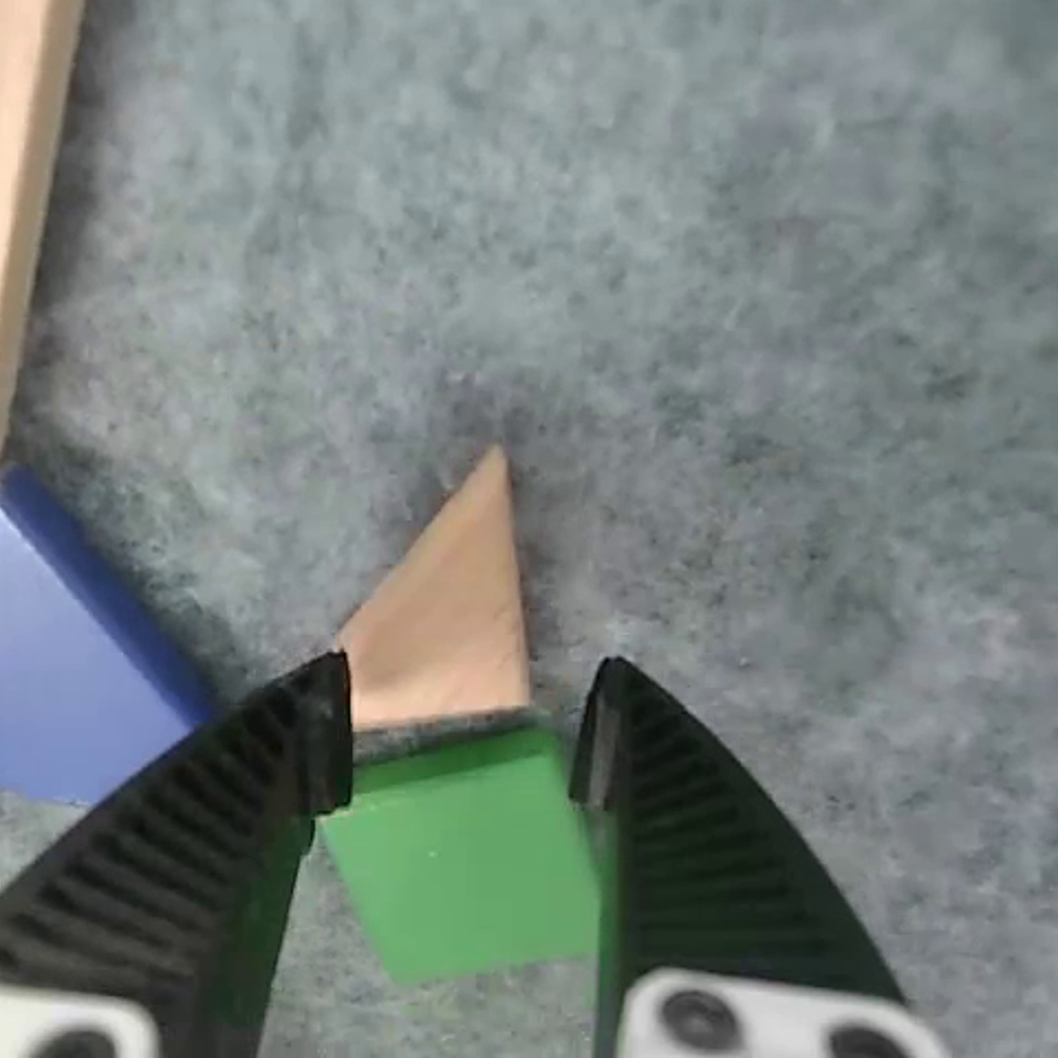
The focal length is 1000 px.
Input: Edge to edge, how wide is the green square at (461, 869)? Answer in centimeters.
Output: 3.5
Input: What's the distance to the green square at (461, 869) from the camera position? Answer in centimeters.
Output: 14.0
